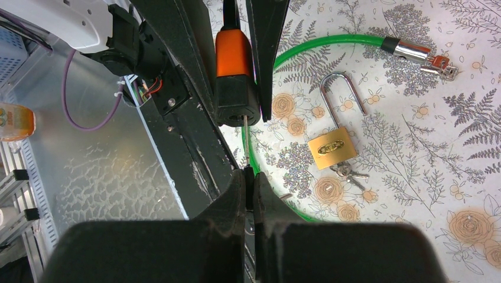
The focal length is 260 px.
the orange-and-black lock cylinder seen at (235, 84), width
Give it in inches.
0.7 inches or so.
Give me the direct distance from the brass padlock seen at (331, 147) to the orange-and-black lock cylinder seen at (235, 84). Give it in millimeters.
About 266 millimeters, straight-line.
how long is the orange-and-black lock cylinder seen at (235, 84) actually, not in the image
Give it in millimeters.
Around 50 millimeters long.
